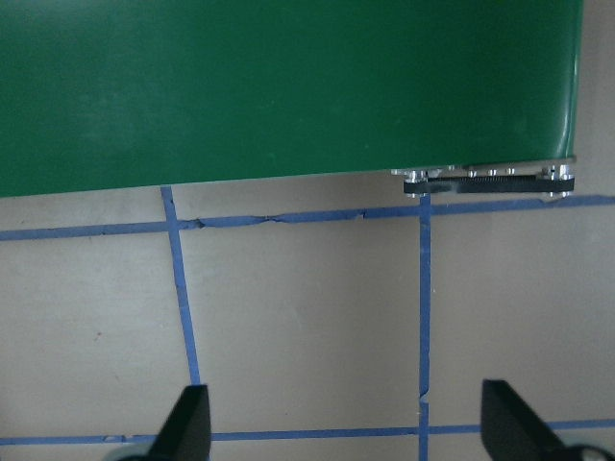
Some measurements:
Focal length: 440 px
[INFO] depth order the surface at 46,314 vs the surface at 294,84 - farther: the surface at 46,314
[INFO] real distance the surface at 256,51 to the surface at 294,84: 0.04m
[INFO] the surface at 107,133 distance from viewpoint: 0.33m
